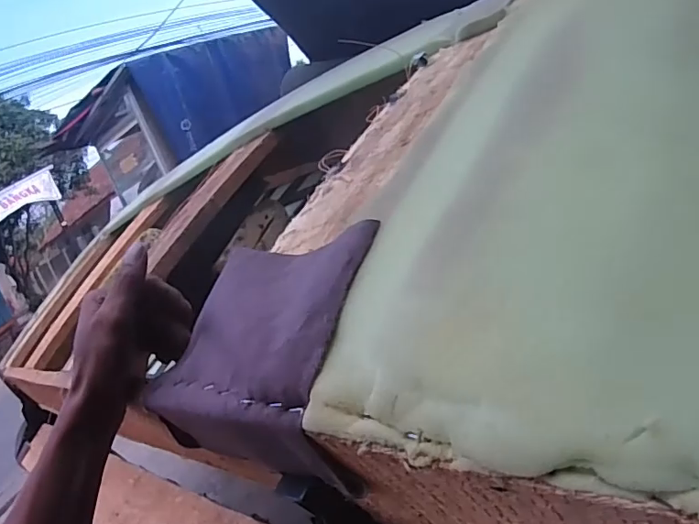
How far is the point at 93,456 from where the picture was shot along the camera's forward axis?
366mm

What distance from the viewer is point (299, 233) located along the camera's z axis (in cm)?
41.1

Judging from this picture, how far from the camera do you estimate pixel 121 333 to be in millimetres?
382

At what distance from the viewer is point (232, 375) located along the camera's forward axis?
0.302 metres

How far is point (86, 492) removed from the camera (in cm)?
35.8

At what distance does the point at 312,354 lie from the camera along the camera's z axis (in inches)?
10.08

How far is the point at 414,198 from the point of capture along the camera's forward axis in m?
0.304

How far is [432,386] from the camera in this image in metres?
0.208

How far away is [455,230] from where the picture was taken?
0.261m
